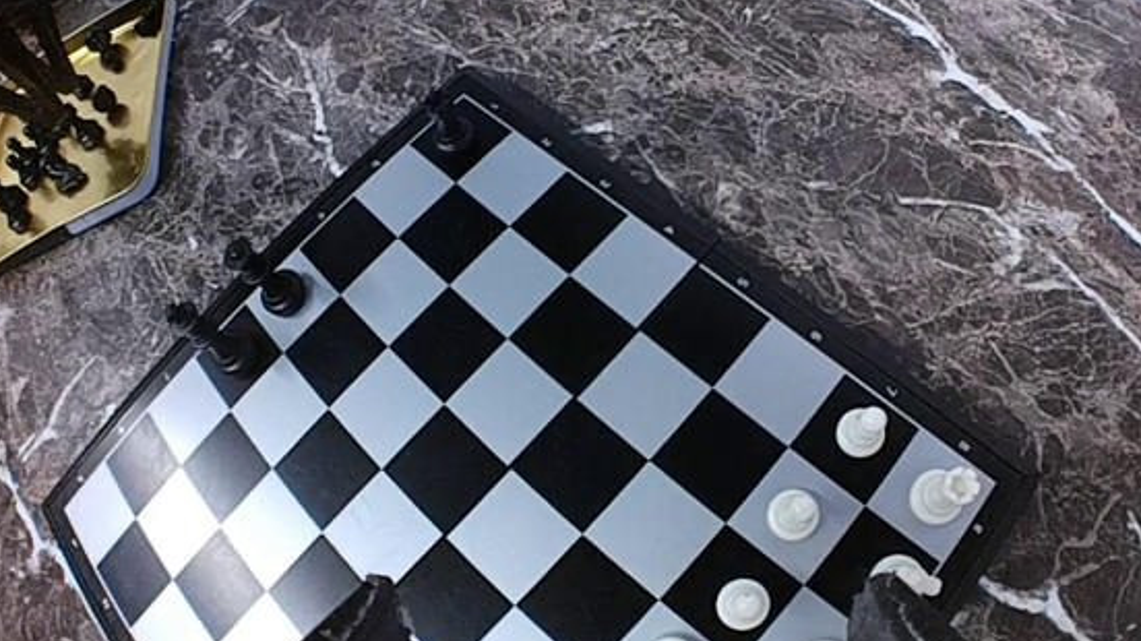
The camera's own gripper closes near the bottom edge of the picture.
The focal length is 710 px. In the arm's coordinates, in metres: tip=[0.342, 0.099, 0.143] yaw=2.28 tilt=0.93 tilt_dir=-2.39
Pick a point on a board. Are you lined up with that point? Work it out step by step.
Board: pixel (534, 406)
Spot straight below the gripper: (657, 609)
Error right in the picture ≈ -0.040 m
Error up in the picture ≈ 0.067 m
Picture right, in the arm's axes = (cos(yaw), sin(yaw)) = (cos(2.28), sin(2.28)) = (-0.651, 0.759)
Picture up, in the arm's axes = (-sin(yaw), cos(yaw)) = (-0.759, -0.651)
Move = error right × picture right + error up × picture up = -0.040 × (-0.651, 0.759) + 0.067 × (-0.759, -0.651) = (-0.025, -0.074) m
New position = tip + move = (0.342, 0.099) + (-0.025, -0.074) = (0.317, 0.025) m
Distance to move = √((-0.025)² + (-0.074)²) = 0.078 m
Lined up (within 0.02 m)? 0.078 ≥ 0.02, so no
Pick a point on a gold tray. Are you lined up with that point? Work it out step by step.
Gold tray: pixel (120, 168)
Spot straight below the gripper: (657, 609)
Error right in the picture ≈ -0.291 m
Error up in the picture ≈ 0.198 m
Picture right, in the arm's axes = (cos(yaw), sin(yaw)) = (cos(2.28), sin(2.28)) = (-0.651, 0.759)
Picture up, in the arm's axes = (-sin(yaw), cos(yaw)) = (-0.759, -0.651)
Move = error right × picture right + error up × picture up = -0.291 × (-0.651, 0.759) + 0.198 × (-0.759, -0.651) = (0.039, -0.350) m
New position = tip + move = (0.342, 0.099) + (0.039, -0.350) = (0.381, -0.251) m
Distance to move = √(0.039² + (-0.350)²) = 0.352 m
Lined up (within 0.02 m)? 0.352 ≥ 0.02, so no
